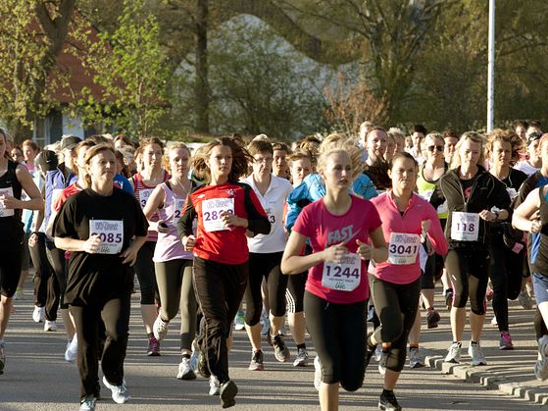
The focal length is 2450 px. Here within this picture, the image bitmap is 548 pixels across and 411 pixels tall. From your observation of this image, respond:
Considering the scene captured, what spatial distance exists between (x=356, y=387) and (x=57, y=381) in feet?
19.7

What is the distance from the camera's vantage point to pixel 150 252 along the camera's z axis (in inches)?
879

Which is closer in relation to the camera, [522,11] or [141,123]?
[141,123]

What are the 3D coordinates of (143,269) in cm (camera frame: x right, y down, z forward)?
(-117, 57, 2198)

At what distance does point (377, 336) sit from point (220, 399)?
1.34 meters

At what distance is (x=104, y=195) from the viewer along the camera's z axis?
1698cm

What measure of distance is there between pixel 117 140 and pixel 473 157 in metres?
9.32

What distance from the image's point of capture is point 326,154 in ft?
47.7

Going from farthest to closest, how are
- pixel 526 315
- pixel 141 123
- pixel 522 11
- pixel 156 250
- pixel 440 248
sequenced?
pixel 522 11 → pixel 141 123 → pixel 526 315 → pixel 156 250 → pixel 440 248

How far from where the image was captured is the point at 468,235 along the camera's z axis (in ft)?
67.3

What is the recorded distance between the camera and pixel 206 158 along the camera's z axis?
18.5m

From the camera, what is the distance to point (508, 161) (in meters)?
22.4

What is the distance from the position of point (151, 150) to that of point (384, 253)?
822cm

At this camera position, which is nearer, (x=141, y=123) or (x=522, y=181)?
(x=522, y=181)

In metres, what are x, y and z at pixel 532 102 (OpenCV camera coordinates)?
(8.41, -3.35, 79.87)

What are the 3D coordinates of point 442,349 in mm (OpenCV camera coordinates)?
(1556, 1330, 22668)

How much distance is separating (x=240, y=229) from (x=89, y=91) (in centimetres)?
4498

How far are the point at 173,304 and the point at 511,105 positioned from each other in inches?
2341

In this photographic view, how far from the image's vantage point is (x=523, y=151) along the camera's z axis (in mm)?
31210

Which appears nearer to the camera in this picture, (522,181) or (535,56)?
(522,181)

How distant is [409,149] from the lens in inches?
1429

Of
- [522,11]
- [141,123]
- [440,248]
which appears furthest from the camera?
[522,11]

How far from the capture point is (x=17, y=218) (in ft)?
69.1
